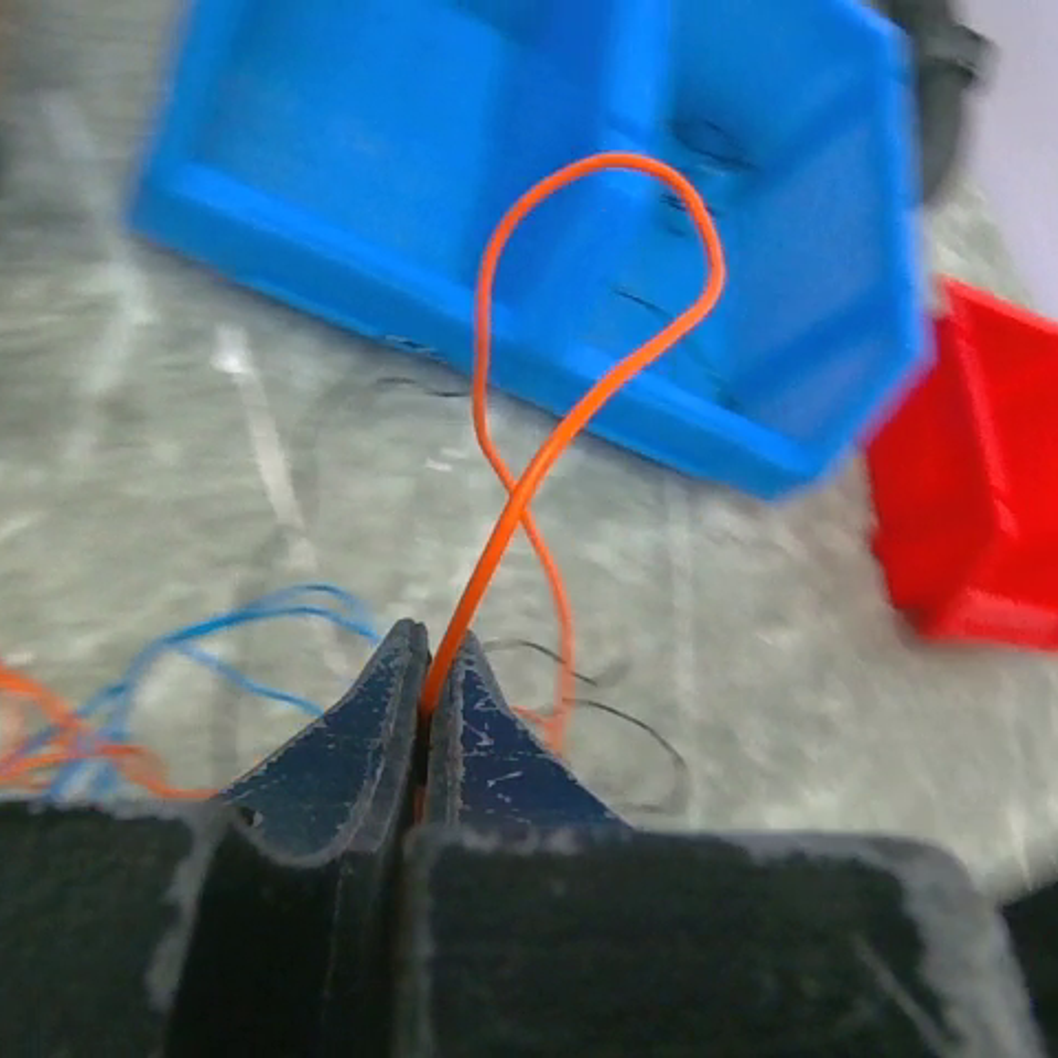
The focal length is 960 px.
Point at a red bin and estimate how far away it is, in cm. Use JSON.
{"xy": [953, 549], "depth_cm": 46.7}
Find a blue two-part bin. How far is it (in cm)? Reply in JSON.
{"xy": [369, 120], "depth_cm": 43.3}
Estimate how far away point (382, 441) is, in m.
0.385
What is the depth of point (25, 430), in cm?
31.8
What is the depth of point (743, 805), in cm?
41.4
